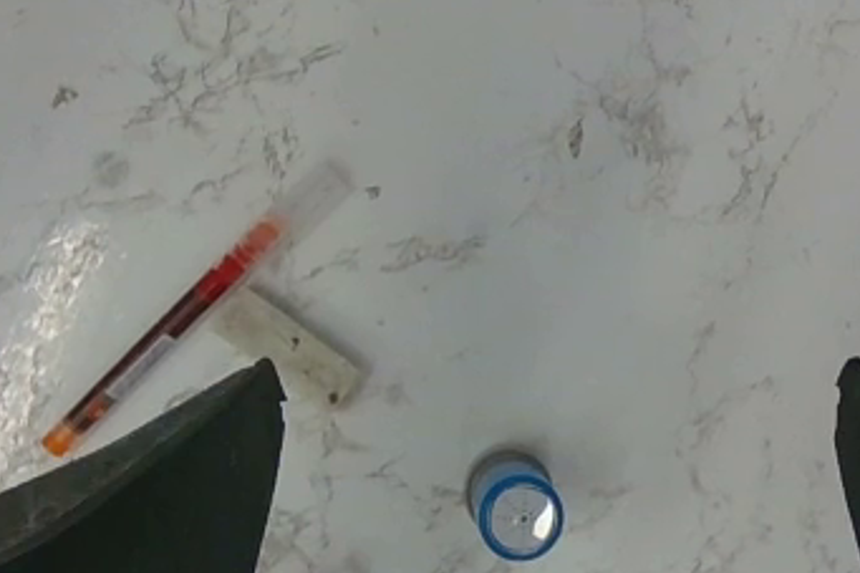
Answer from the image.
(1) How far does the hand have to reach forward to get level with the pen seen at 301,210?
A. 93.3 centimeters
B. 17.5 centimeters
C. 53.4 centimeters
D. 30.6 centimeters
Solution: B. 17.5 centimeters
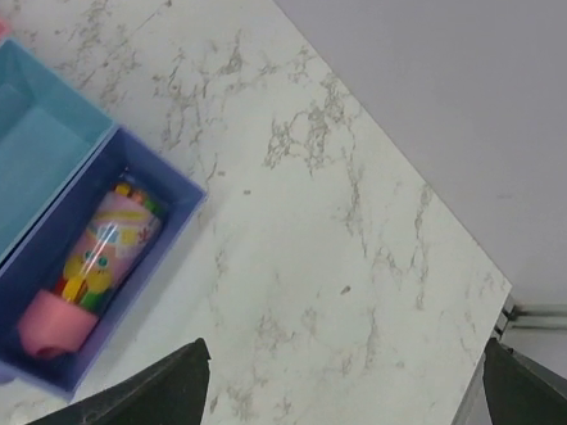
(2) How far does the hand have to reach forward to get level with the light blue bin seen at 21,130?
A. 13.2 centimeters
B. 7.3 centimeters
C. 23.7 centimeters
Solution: C. 23.7 centimeters
